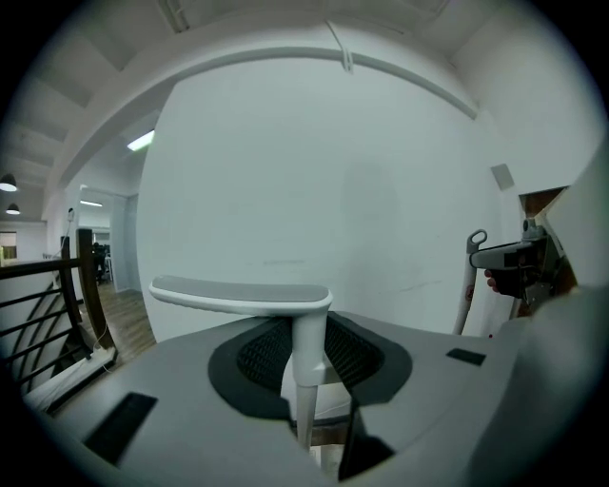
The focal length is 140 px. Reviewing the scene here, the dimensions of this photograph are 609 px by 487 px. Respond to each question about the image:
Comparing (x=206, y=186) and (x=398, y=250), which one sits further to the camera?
(x=398, y=250)

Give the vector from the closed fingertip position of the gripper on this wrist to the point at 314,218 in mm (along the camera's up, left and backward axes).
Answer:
(131, -20, -355)

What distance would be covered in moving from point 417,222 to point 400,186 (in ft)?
0.519

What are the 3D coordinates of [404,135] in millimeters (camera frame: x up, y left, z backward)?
(485, -451, -488)

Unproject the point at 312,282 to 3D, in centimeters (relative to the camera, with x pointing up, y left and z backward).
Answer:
(-13.7, -2.2, -46.7)

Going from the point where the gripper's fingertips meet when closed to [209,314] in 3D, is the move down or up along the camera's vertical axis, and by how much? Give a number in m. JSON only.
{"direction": "down", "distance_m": 0.214}

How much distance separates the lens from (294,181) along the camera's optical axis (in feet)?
1.504

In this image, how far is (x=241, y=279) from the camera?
45.1 cm

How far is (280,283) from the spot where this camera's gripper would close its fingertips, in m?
0.372

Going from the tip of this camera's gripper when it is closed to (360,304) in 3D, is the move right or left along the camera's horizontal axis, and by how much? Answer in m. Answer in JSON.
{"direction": "right", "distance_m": 0.190}

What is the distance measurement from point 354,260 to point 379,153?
0.429m

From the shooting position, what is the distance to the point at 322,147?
463 millimetres

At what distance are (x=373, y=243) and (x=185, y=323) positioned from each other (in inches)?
31.56

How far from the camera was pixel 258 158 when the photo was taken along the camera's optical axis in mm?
448

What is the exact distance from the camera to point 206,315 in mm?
439

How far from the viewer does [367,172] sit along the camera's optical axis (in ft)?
1.561

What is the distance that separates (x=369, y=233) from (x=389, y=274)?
0.580 ft

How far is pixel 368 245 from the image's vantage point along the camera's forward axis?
0.480m

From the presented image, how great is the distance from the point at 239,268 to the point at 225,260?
0.055 meters

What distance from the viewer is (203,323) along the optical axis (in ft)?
1.443

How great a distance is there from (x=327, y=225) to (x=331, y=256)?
0.334 feet

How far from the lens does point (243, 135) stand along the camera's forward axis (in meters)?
0.442

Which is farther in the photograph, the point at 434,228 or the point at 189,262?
the point at 434,228

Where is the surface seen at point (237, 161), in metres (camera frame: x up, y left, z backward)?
(0.287, 0.243, -0.443)
